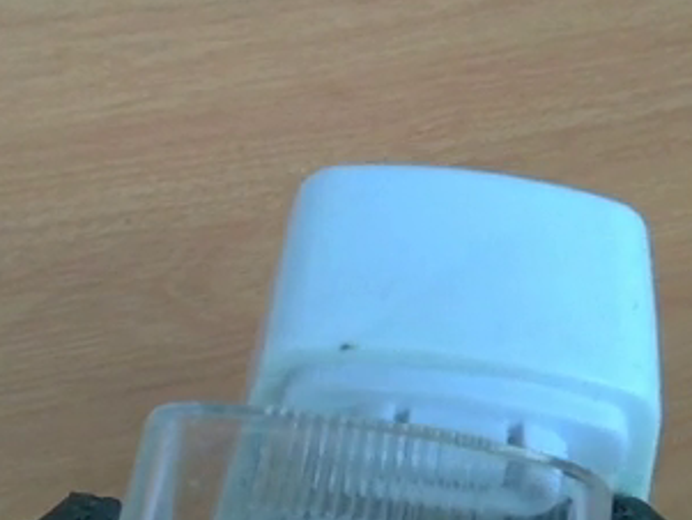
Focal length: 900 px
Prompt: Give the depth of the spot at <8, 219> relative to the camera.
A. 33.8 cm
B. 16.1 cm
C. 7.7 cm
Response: A

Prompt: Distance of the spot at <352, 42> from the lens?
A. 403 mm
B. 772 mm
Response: A

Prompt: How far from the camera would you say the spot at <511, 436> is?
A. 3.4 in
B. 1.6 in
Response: A

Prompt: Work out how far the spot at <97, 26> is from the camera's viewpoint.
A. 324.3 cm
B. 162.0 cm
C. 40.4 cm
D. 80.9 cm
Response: C

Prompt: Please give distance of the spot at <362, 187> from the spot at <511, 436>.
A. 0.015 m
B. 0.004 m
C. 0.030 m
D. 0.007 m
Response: C

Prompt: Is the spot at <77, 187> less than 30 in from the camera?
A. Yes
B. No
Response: A

